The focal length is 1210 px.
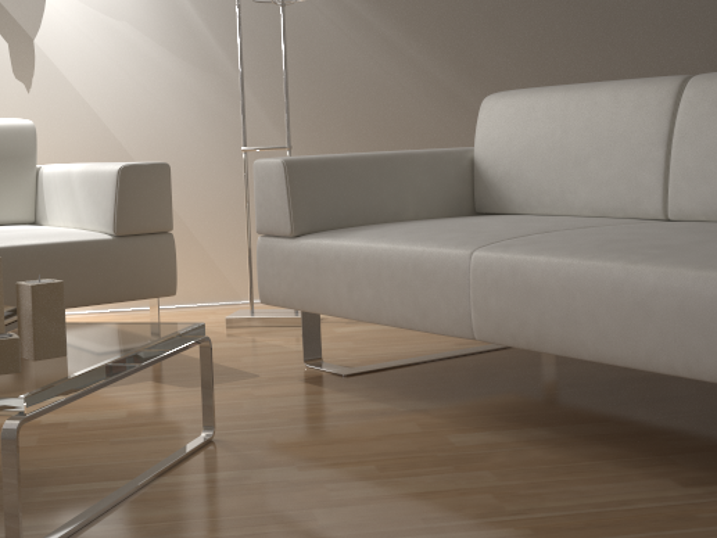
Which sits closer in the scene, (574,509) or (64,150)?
(574,509)

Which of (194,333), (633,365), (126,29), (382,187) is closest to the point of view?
(633,365)

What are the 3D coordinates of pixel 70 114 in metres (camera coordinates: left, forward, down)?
(1.10, 4.54, -0.59)

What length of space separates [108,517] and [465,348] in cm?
166

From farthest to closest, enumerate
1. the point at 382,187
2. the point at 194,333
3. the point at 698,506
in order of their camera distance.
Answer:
1. the point at 382,187
2. the point at 194,333
3. the point at 698,506

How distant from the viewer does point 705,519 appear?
1981 millimetres

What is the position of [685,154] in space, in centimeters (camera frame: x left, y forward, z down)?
(-76, 284, -27)

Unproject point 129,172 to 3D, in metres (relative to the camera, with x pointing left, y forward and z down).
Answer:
(0.65, 3.42, -0.27)

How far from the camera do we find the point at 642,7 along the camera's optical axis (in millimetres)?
4902

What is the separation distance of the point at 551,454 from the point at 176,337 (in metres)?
0.76

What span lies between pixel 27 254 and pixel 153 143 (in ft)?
4.67

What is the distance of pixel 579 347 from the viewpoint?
231 cm

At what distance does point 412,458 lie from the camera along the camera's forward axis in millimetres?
2403

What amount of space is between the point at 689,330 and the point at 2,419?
5.30ft

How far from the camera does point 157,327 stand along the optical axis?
251 cm

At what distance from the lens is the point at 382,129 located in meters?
4.76

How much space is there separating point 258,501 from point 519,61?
10.0 feet

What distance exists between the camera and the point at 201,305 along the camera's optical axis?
15.4 feet

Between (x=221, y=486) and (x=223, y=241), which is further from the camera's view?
(x=223, y=241)

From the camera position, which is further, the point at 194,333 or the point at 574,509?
the point at 194,333

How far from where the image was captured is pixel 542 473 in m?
2.27

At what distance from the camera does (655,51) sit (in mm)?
4933

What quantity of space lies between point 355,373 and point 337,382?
0.33ft
